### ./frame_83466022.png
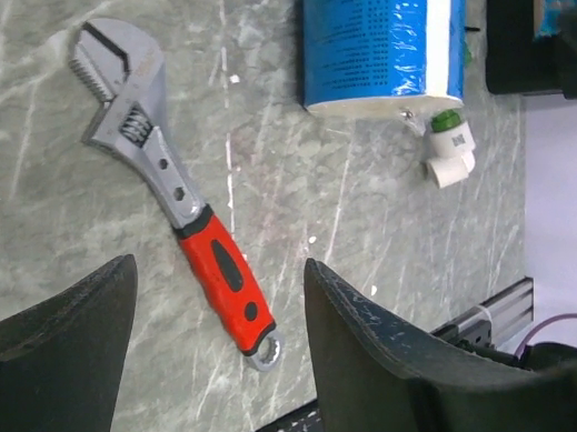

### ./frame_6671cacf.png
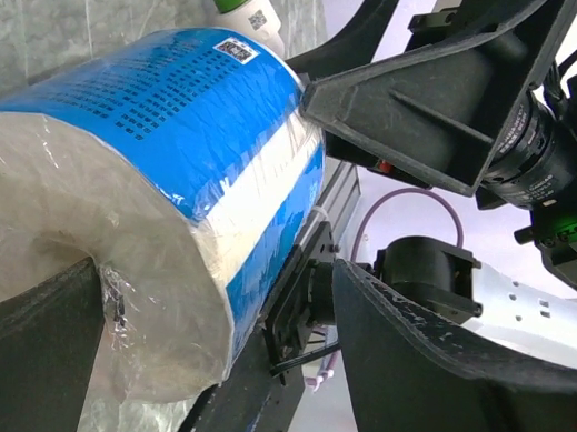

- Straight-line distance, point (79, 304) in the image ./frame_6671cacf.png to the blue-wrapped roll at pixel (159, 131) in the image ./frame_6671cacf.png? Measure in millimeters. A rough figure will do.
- 49 millimetres
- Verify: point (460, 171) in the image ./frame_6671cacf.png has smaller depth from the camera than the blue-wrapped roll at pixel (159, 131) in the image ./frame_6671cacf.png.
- no
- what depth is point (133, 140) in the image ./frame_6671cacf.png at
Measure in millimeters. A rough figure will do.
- 117 millimetres
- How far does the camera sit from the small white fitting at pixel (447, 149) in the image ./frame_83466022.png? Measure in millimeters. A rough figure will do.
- 496 millimetres
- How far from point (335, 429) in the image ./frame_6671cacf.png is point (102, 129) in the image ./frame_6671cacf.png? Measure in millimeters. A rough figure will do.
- 480 millimetres
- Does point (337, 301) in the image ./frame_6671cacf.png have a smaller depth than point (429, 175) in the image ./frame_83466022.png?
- yes
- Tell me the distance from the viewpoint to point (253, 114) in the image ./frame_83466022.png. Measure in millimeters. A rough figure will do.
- 338 millimetres
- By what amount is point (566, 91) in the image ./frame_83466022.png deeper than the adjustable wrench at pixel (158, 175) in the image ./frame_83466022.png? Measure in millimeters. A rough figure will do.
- 305 millimetres
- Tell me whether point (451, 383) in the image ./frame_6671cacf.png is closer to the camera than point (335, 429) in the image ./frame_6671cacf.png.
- yes
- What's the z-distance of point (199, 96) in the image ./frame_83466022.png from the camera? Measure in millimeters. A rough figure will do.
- 302 millimetres
